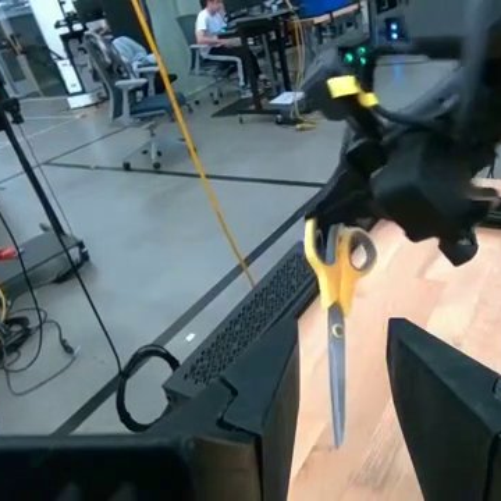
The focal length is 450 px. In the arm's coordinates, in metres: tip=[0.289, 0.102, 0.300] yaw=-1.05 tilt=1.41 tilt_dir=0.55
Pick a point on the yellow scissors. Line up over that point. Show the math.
Yellow scissors: pixel (336, 298)
Spot straight below the gripper: below the picture
Gap right in the picture ≈ -0.003 m
Gap up in the picture ≈ 0.198 m
Picture right, in the arm's axes = (cos(yaw), sin(yaw)) = (cos(-1.05), sin(-1.05)) = (0.498, -0.867)
Picture up, in the arm's axes = (-sin(yaw), cos(yaw)) = (0.867, 0.498)
Move = gap right × picture right + gap up × picture up = -0.003 × (0.498, -0.867) + 0.198 × (0.867, 0.498) = (0.170, 0.101) m
New position = tip + move = (0.289, 0.102) + (0.170, 0.101) = (0.459, 0.203) m
Distance to move = √(0.170² + 0.101²) = 0.198 m
Lined up before the move (within 0.02 m)? 0.198 ≥ 0.02, so no
